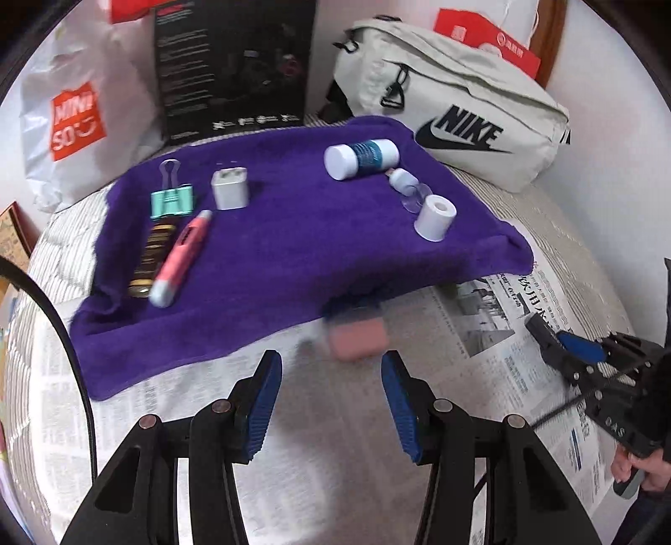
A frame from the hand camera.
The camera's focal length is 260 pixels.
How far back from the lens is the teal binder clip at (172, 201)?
19.0 cm
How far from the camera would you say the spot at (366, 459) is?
12.0 cm
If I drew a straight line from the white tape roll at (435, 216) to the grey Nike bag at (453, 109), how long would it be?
19.1 cm
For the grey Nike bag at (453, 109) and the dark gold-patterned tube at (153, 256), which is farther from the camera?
The grey Nike bag
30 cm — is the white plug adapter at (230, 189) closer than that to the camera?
Yes
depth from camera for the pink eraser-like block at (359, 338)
14.5 cm
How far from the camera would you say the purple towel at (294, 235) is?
19.7 cm
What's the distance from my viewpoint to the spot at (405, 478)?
11.4 cm
